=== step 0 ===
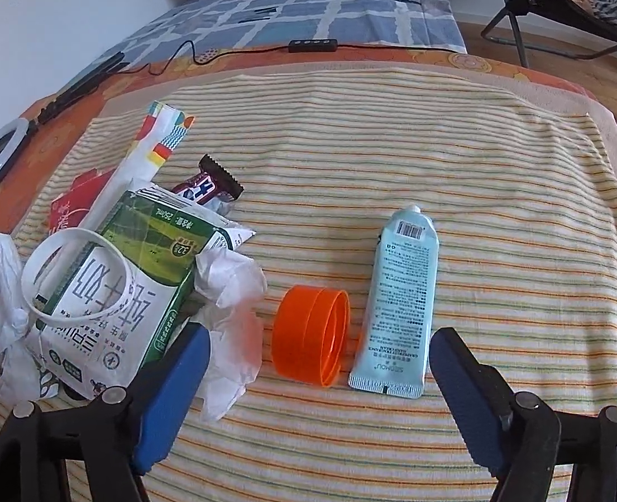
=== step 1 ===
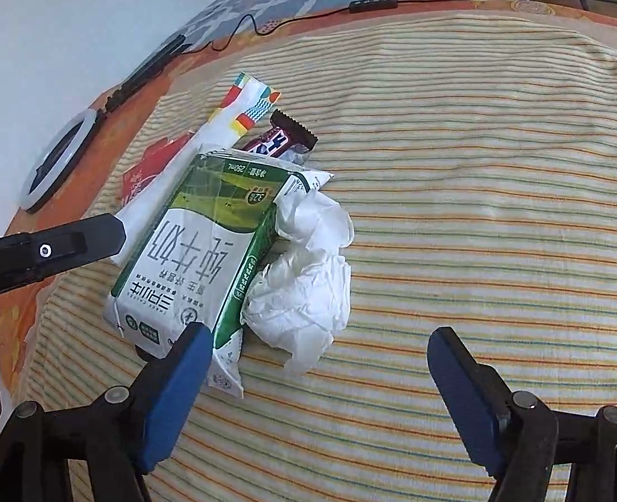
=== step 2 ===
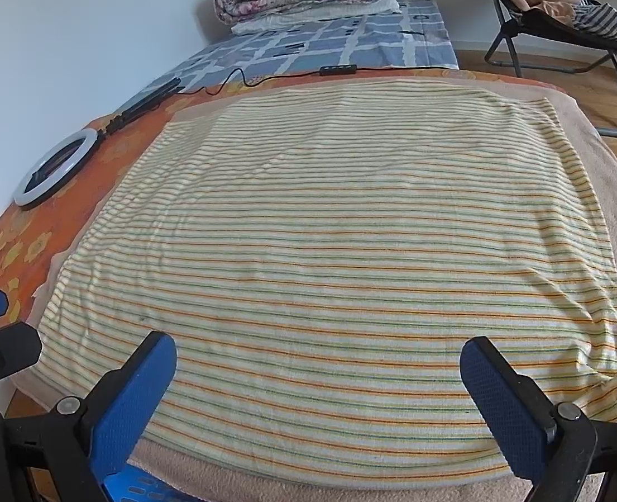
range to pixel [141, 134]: 59.4 cm
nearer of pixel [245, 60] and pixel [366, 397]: Pixel [366, 397]
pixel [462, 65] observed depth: 130.7 cm
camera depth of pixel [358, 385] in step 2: 19.8 cm
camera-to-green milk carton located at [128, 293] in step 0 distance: 16.2 cm
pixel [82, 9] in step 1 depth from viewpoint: 61.0 cm
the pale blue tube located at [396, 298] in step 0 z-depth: 17.5 cm
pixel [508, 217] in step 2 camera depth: 25.8 cm
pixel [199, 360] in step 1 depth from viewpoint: 10.0 cm
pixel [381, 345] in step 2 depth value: 21.2 cm
